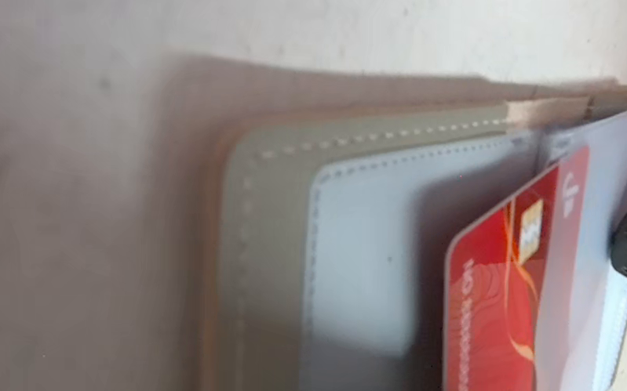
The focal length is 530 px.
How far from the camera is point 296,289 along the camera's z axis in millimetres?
75

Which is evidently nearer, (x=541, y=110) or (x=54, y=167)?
(x=54, y=167)

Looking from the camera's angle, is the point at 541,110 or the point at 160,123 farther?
the point at 541,110

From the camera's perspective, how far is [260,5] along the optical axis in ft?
0.205

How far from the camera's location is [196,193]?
0.220ft

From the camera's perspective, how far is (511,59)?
9.4 cm

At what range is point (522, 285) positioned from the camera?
0.342 feet

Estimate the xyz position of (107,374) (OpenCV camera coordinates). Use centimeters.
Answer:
(-2.2, 1.9, 6.9)

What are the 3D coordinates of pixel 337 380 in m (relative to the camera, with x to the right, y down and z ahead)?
(0.005, 0.027, 0.085)

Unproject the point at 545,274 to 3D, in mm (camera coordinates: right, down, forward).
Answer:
(52, 17, 111)

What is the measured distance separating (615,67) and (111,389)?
0.425 feet

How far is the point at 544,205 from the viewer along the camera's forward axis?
10.3 cm

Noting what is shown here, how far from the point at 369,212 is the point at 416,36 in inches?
1.02

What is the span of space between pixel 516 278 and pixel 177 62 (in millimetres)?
75

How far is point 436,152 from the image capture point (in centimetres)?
8.3

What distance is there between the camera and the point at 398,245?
84mm

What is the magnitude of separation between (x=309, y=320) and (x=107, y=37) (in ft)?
0.139

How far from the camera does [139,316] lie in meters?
0.069

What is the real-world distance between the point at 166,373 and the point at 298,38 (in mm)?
43
